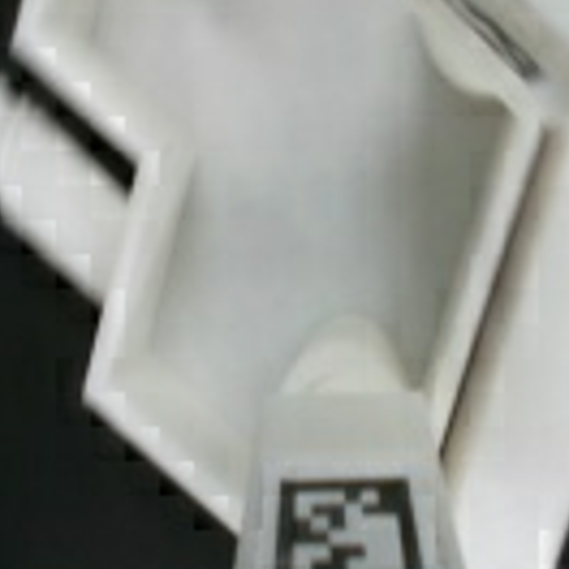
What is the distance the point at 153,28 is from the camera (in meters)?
0.172

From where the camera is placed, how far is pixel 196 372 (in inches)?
6.88

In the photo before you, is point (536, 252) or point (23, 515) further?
point (23, 515)

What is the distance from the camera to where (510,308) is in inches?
5.21

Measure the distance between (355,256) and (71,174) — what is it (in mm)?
68

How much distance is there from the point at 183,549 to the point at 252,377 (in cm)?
3.3

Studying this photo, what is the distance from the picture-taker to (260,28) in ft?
0.549

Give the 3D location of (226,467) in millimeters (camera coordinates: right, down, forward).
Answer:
(-14, 24, 158)

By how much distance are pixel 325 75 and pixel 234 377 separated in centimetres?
4.8

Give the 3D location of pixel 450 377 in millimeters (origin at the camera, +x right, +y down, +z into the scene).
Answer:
(34, 11, 140)

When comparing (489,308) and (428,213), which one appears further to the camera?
(428,213)

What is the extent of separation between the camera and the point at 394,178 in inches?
6.43

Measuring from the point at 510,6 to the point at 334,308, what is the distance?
0.092 m

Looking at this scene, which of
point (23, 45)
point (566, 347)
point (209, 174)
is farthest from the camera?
point (209, 174)

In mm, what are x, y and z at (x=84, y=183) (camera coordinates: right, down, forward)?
(-47, -13, 163)

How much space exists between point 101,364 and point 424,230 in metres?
0.077

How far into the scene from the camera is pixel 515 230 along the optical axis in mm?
135

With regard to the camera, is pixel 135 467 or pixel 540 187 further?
pixel 135 467

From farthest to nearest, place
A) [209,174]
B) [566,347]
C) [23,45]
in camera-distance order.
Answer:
1. [209,174]
2. [23,45]
3. [566,347]

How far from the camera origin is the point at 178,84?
171mm

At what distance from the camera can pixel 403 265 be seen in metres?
0.164

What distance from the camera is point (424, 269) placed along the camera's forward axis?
0.534ft
